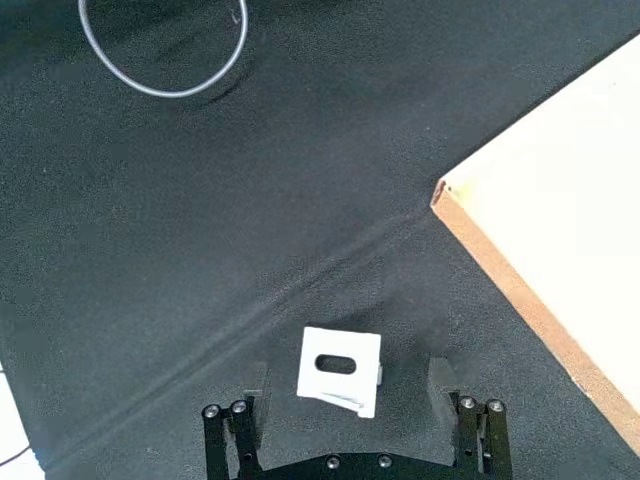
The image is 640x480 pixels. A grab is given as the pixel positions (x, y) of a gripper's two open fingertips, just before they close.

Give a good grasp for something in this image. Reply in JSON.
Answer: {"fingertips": [[296, 361], [406, 364]]}

